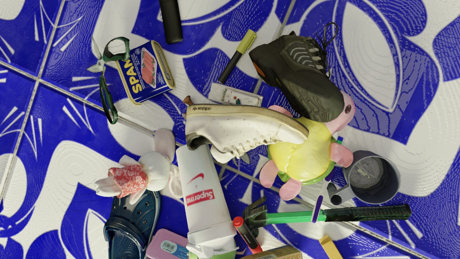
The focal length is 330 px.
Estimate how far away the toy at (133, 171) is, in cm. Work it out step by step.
Edge pixels: (95, 182), (180, 182)
Physical size across the view ≈ 17.5 cm
Apparent size = 180 − 95 = 85 px
Depth = focal length × physical size ÷ apparent size = 330 × 17.5 ÷ 85 = 67.9 cm
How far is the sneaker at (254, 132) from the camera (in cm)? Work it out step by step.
Edge pixels: (184, 132), (308, 136)
Physical size across the view ≈ 22.5 cm
Apparent size = √((308 − 184)² + (136 − 132)²) = 124 px
Depth = focal length × physical size ÷ apparent size = 330 × 22.5 ÷ 124 = 59.9 cm
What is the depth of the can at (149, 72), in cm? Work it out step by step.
Edge pixels: (133, 48), (155, 96)
Physical size across the view ≈ 11.3 cm
Apparent size = √((155 − 133)² + (96 − 48)²) = 53 px
Depth = focal length × physical size ÷ apparent size = 330 × 11.3 ÷ 53 = 70.4 cm
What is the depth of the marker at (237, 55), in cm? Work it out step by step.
Edge pixels: (253, 31), (221, 83)
Physical size across the view ≈ 12.8 cm
Apparent size = √((253 − 221)² + (83 − 31)²) = 61 px
Depth = focal length × physical size ÷ apparent size = 330 × 12.8 ÷ 61 = 69.2 cm
